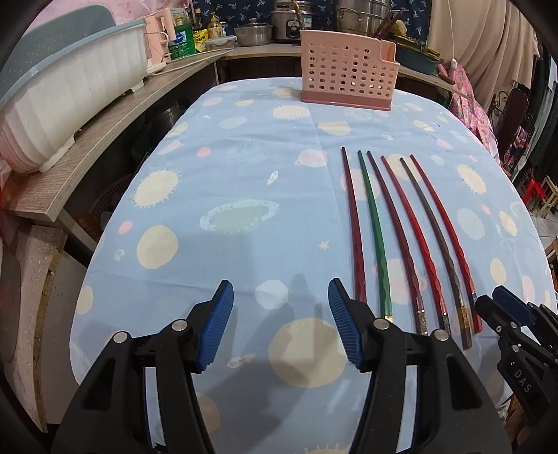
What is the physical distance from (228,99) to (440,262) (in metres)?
0.449

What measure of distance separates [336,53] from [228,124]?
229 mm

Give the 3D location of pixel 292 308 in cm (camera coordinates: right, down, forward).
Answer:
(0.9, 6.0, 15.1)

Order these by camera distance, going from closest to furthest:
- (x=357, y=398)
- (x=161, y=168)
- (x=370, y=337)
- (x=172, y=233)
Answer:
(x=370, y=337)
(x=357, y=398)
(x=172, y=233)
(x=161, y=168)

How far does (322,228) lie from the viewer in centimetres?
19.0

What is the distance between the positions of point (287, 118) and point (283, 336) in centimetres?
30.3

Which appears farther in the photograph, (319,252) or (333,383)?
(319,252)

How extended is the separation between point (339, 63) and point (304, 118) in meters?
0.133

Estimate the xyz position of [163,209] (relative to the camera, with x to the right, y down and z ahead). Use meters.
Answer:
(-0.128, -0.019, 0.211)

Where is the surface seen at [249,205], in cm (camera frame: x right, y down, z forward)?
(-3.0, -2.0, 20.8)

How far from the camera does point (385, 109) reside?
345 mm

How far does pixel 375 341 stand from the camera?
0.067 m

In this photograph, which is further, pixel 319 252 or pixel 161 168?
pixel 161 168

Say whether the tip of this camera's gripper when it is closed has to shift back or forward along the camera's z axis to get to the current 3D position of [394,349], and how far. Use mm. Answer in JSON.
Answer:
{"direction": "back", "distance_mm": 73}

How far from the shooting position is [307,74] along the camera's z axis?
1.038 feet

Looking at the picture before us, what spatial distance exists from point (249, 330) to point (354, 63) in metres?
0.422

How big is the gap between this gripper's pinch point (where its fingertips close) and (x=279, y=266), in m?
0.041

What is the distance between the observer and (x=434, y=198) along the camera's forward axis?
0.206 m

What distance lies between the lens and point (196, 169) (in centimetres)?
24.6

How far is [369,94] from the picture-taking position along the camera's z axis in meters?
0.328

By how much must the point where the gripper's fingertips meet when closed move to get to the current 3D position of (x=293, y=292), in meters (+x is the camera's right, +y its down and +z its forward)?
(0.011, 0.015, 0.027)

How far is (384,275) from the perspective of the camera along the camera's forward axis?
159mm

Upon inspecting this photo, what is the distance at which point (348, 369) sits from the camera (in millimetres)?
121

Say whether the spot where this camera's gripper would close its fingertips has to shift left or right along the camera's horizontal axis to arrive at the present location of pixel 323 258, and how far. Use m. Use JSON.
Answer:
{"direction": "right", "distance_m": 0.037}

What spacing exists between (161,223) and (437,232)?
0.289 m

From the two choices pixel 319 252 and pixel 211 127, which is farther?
pixel 211 127

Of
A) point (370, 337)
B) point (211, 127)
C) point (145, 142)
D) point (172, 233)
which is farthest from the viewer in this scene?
point (145, 142)
